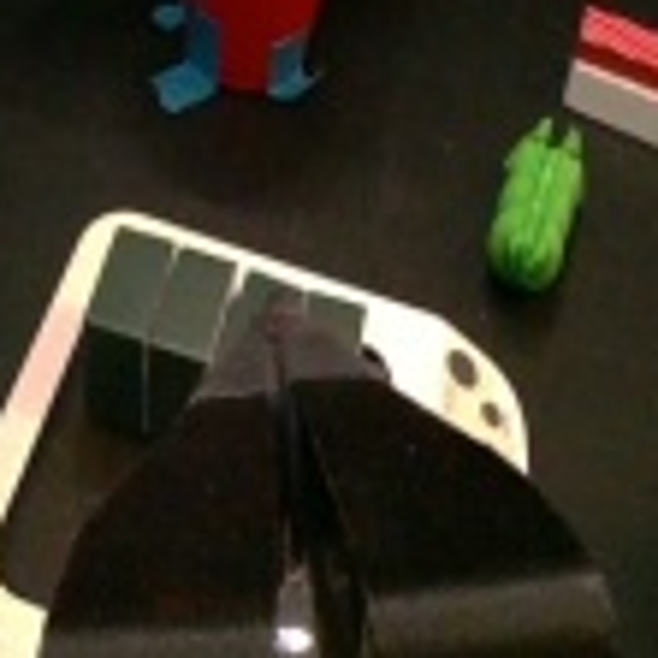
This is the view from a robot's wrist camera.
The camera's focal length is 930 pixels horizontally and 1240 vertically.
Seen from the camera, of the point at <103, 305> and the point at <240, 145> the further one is the point at <240, 145>.
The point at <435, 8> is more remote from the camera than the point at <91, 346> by 8.7 inches.
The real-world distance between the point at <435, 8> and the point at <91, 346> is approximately 11.5 inches.
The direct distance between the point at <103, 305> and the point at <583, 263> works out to 9.0 inches.
